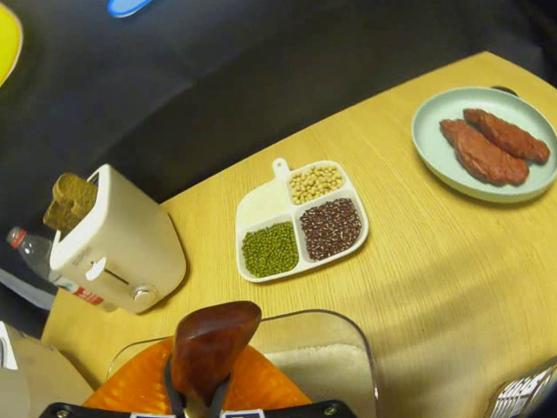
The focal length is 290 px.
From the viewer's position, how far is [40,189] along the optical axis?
0.422 m

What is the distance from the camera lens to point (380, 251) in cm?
27.7

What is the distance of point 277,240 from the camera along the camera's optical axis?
1.137ft

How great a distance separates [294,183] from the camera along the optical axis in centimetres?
38.5

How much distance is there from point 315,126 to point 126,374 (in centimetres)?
46.2

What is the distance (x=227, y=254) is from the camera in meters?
0.377

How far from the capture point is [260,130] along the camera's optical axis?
0.461 meters

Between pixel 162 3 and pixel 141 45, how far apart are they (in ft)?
0.270

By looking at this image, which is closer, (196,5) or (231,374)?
(231,374)

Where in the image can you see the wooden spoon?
(211, 347)

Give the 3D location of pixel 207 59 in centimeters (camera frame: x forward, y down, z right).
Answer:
(35.6, -24.9, -8.8)

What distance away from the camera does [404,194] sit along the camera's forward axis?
301 millimetres

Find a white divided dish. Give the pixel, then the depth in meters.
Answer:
[298,224], 0.340 meters

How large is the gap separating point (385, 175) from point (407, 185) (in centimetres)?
3.5

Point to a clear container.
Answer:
(325, 360)

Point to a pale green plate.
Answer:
(440,156)

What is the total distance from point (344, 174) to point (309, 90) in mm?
179

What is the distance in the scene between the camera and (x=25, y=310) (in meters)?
0.481

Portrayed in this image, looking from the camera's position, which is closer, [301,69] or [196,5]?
[196,5]

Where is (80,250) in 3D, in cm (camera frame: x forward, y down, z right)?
(25.0, 5.2, -21.0)

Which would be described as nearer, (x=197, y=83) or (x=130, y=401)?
(x=130, y=401)
